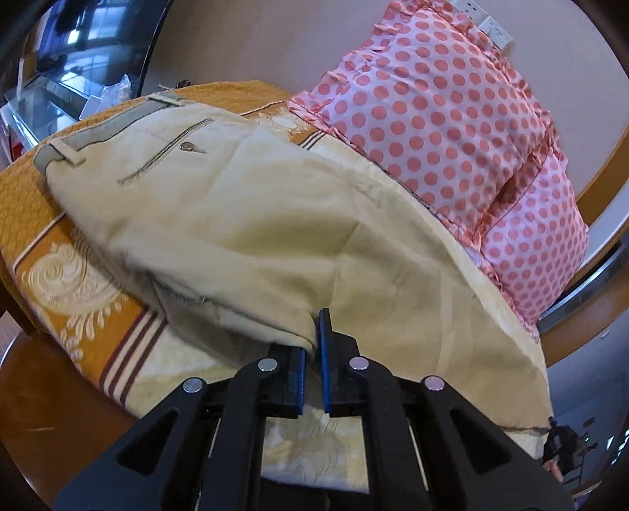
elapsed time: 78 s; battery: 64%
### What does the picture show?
A wide-angle view of a black gripper at a pair of beige trousers laid on a bed with a patterned orange and cream sheet and pink polka-dot pillows.

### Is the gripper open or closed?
Slightly open.

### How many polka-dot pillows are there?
Two.

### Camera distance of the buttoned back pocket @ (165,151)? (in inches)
6.0 inches

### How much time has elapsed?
78 seconds have elapsed.

